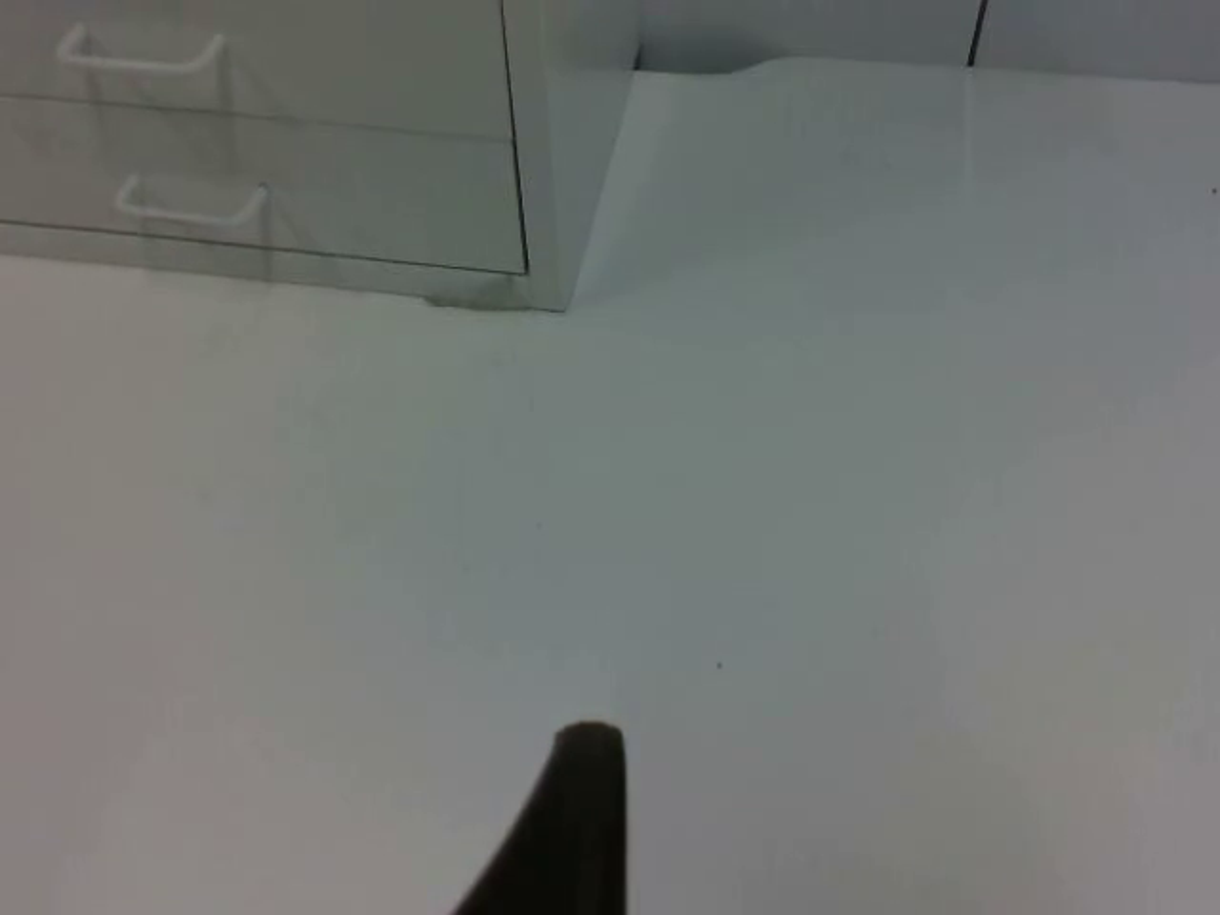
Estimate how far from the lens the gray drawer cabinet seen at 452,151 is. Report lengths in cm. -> about 51.1 cm
